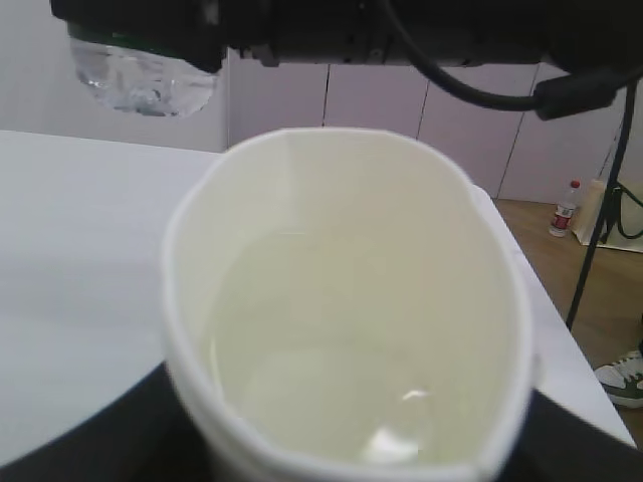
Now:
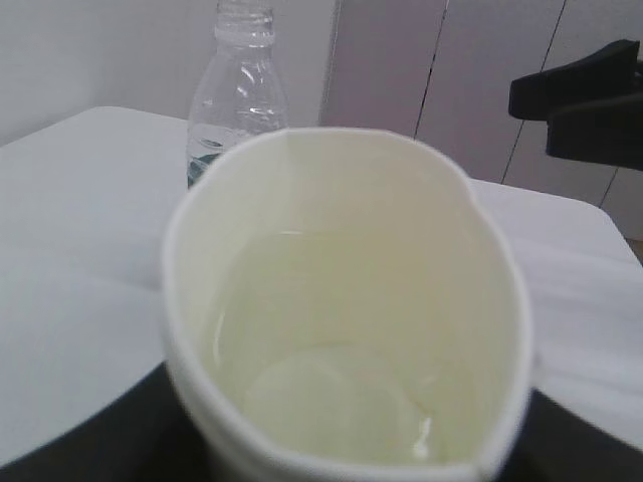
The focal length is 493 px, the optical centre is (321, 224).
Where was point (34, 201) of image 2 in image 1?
out of view
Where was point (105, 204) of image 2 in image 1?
out of view
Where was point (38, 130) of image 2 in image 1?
out of view
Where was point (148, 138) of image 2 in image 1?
out of view
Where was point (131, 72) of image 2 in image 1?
out of view
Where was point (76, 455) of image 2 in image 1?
on the gripper
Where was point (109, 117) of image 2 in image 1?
out of view
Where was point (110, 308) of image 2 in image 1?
out of view
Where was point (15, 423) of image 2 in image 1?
out of view
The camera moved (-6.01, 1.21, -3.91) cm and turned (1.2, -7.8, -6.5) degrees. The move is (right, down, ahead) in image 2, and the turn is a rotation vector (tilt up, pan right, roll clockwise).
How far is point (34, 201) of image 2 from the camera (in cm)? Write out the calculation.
Same point in image 1: out of view, so can't triangulate
Depth ≈ 38.4 cm
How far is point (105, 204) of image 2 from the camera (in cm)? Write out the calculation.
Same point in image 1: out of view, so can't triangulate
Depth ≈ 39.5 cm
